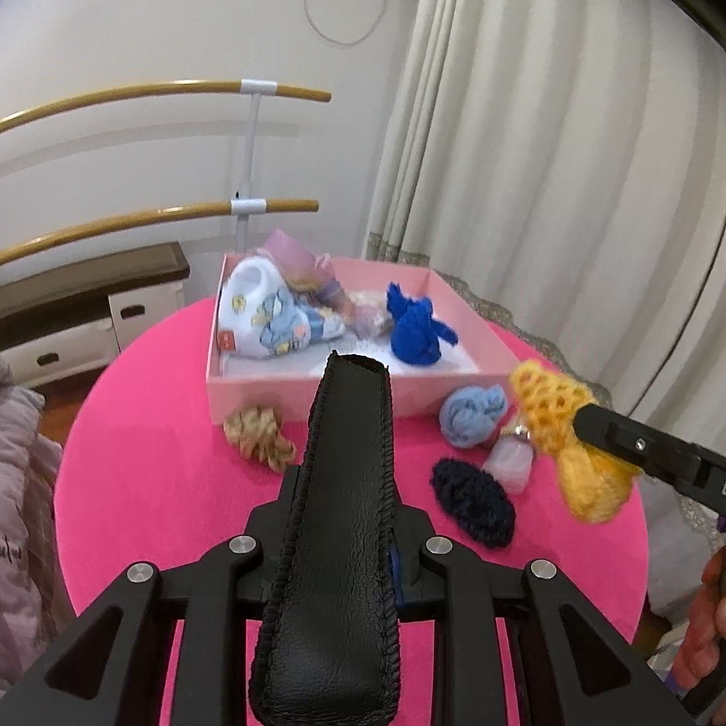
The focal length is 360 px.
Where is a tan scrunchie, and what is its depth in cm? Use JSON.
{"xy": [252, 429], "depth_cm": 27.2}
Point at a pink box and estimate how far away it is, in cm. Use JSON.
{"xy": [417, 394], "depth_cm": 33.0}
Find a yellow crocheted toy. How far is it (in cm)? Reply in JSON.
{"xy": [593, 479], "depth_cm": 15.4}
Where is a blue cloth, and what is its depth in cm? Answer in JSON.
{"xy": [473, 412], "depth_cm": 29.9}
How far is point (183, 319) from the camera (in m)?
0.423
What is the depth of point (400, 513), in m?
0.093
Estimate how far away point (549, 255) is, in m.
0.982
